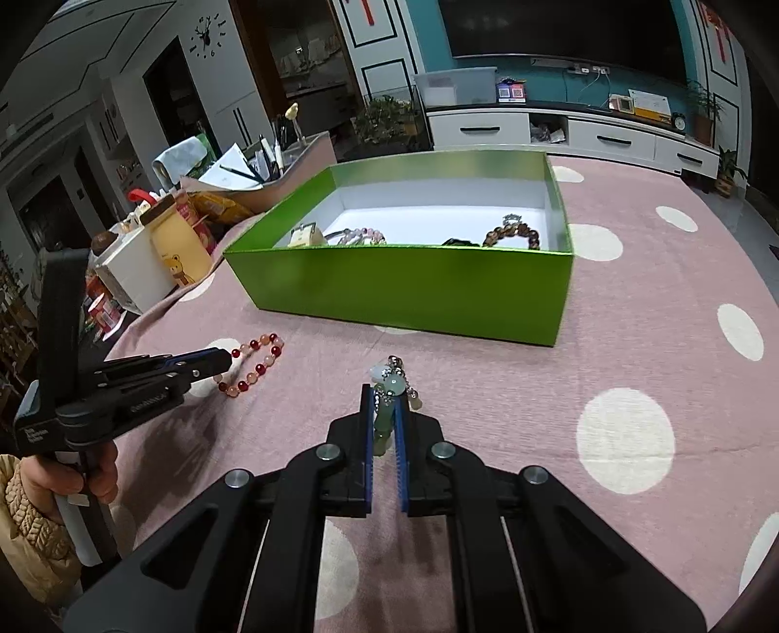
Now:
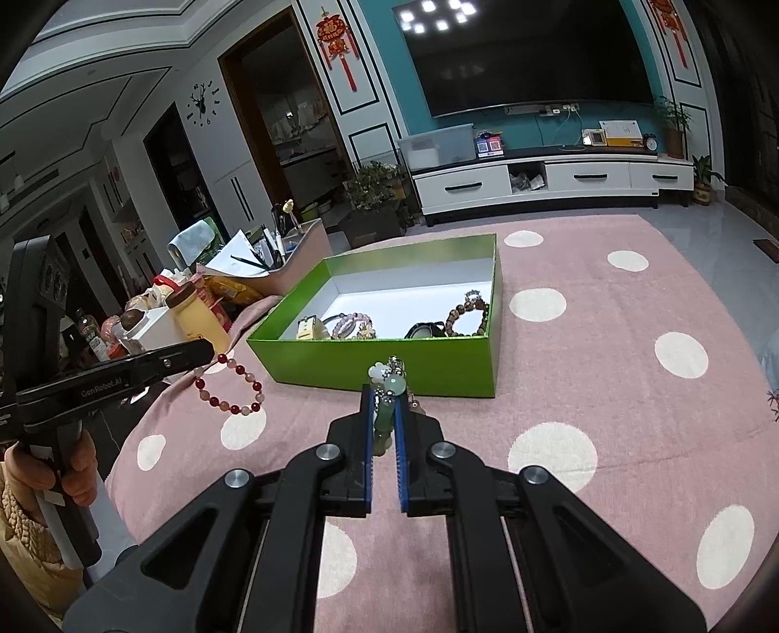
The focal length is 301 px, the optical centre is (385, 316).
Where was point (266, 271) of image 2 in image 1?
[259, 184]
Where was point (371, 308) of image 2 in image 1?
[384, 225]
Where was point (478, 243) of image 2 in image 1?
[521, 160]
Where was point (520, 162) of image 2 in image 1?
[542, 112]
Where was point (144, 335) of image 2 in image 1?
[114, 259]
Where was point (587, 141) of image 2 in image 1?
[614, 106]
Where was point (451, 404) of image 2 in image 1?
[497, 351]
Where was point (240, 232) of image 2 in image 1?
[234, 146]
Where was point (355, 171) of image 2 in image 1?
[366, 104]
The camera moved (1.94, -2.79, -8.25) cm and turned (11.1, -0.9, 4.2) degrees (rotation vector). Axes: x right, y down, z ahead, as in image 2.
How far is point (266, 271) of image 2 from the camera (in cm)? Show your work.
Match in image 1: (259, 184)
Lens distortion: too large to triangulate
Depth by eye ≈ 55.5 cm
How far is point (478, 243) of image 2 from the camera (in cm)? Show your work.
Match in image 1: (521, 160)
Lens distortion: too large to triangulate
Depth by eye ≈ 37.5 cm
